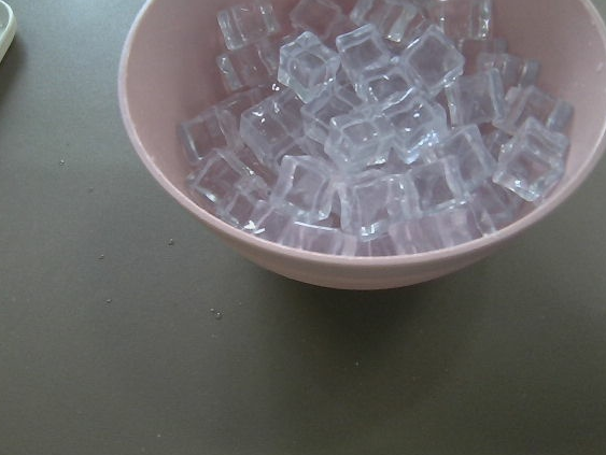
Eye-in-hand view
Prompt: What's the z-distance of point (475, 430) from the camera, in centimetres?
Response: The range from the camera to point (475, 430) is 22.4 centimetres.

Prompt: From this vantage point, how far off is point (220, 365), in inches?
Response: Measured from the camera, point (220, 365) is 9.7 inches away.

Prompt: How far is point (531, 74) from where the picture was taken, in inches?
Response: The estimated depth of point (531, 74) from the camera is 9.3 inches.

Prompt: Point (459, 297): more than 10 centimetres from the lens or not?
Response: yes

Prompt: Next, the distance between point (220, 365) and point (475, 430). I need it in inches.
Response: Point (475, 430) lies at a distance from point (220, 365) of about 4.8 inches.

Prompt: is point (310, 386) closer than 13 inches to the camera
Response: yes

